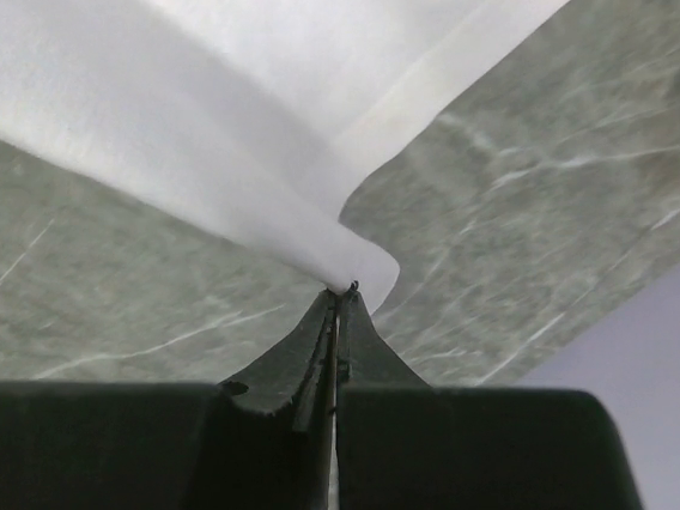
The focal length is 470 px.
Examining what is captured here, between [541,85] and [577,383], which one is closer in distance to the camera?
[541,85]

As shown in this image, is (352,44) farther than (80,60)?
Yes

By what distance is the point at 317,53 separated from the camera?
0.573 feet

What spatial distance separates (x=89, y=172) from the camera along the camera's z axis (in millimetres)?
176

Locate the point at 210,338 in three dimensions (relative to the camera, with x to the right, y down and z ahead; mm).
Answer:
(-66, 42, 243)

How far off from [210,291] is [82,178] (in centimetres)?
7.5

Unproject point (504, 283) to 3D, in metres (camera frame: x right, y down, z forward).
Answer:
(0.102, 0.017, 0.289)

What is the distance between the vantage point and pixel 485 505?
29 millimetres

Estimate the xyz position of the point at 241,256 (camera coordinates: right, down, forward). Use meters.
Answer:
(-0.045, 0.001, 0.219)

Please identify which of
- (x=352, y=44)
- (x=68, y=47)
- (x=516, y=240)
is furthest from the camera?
(x=516, y=240)

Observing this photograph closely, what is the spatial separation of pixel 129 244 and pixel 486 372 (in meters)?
0.26

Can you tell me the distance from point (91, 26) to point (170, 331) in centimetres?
13.8

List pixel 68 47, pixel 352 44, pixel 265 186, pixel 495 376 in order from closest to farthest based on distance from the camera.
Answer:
pixel 68 47, pixel 352 44, pixel 265 186, pixel 495 376

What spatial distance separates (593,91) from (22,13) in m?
0.23

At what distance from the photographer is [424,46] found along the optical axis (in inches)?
7.28

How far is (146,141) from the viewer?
0.17m

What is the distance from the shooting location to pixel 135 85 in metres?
0.16

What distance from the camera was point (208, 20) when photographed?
158 mm

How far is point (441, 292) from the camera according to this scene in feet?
0.90

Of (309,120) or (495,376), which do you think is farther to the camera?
(495,376)

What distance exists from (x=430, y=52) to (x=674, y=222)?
0.756 ft

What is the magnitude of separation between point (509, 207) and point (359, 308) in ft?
0.52

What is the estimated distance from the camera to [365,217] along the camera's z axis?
22.7cm
